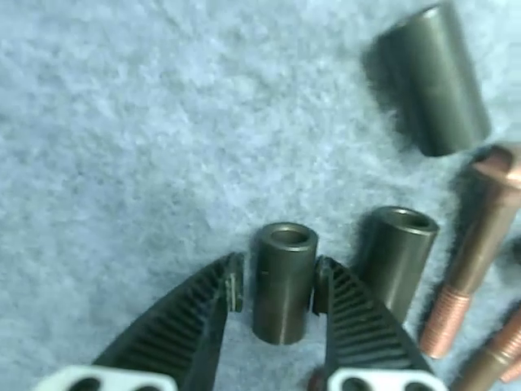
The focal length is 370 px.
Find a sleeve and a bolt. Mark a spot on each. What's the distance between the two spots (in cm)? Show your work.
Sleeve: at (284, 294), depth ~ 10.7 cm
Bolt: at (476, 236), depth ~ 10.5 cm
Offset across the image ~ 5.7 cm
Depth offset = 10.7 - 10.5 = 0.2 cm
Distance = sqrt(offset across the image**2 + depth offset**2) = sqrt(5.7**2 + 0.2**2) = 5.7 cm
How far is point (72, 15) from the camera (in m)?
0.09
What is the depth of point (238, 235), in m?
0.12
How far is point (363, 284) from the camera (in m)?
0.11
